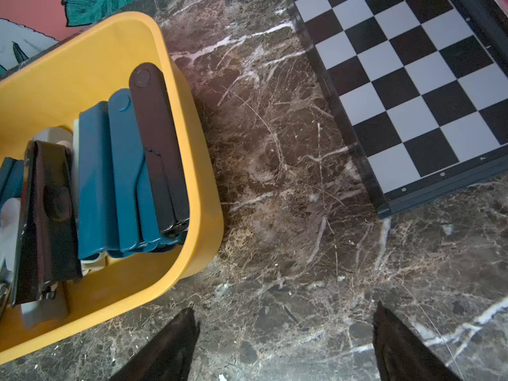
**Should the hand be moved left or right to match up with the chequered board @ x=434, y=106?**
Right, no doubt.

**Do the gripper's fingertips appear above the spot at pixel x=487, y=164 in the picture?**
No.

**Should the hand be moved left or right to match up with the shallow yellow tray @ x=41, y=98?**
Left, no doubt.

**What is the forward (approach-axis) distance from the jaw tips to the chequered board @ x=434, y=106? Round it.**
The chequered board @ x=434, y=106: 11 centimeters.

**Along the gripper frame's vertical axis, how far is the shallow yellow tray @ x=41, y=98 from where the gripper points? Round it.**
Move the gripper 7 centimeters up.

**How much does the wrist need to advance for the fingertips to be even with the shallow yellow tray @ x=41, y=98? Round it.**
About 19 centimeters.

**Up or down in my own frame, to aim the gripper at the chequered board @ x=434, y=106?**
It's up in the gripper's frame.

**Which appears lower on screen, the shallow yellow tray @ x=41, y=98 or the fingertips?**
The fingertips are lower in the picture.

